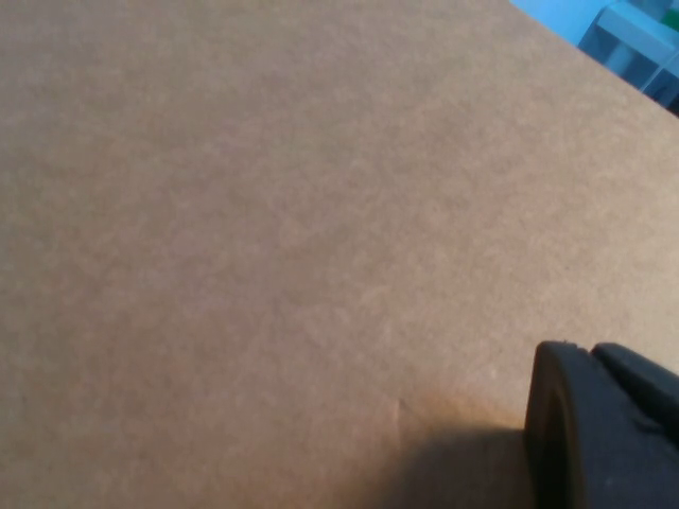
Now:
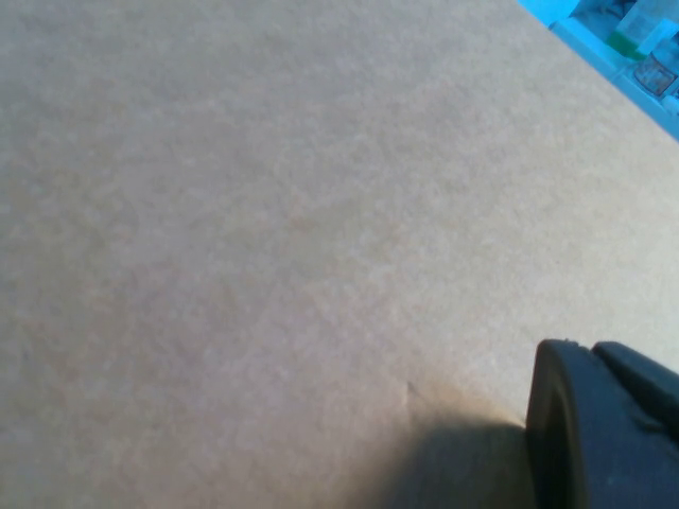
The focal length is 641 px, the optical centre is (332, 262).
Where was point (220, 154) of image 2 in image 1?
[214, 193]
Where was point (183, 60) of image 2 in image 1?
[181, 110]
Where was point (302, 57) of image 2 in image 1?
[299, 93]
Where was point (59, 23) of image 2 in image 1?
[67, 89]
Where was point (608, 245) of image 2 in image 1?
[625, 247]
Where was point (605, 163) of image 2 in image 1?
[622, 164]
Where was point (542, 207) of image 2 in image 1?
[550, 214]
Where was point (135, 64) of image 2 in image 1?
[136, 118]
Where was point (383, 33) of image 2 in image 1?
[381, 60]
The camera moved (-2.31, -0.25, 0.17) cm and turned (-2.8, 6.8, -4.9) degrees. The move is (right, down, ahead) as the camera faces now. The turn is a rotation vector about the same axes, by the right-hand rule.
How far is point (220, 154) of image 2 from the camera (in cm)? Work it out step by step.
In image 1: (214, 193)
Lens distortion: small
Without the rotation = (214, 193) rotated by (2.8, -6.8, 4.9) degrees = (140, 145)
Shift in x = 140 - 220 = -80 px
Pixels from centre = 140 - 332 = -192 px
Depth = (focal length · move right - pixels from centre · move ahead) / shift = (641 · (-2.31) - (-192) · 0.17) / (-80) = (-1480.71 - (-32.64)) / (-80) = -1448.07 / (-80) = 18.1 cm
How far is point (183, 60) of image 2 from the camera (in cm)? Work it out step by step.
In image 1: (181, 110)
Lens distortion: small
Without the rotation = (181, 110) rotated by (2.8, -6.8, 4.9) degrees = (111, 54)
Shift in x = 111 - 183 = -72 px
Pixels from centre = 111 - 332 = -221 px
Depth = (focal length · move right - pixels from centre · move ahead) / shift = (641 · (-2.31) - (-221) · 0.17) / (-72) = (-1480.71 - (-37.57)) / (-72) = -1443.14 / (-72) = 20.0 cm
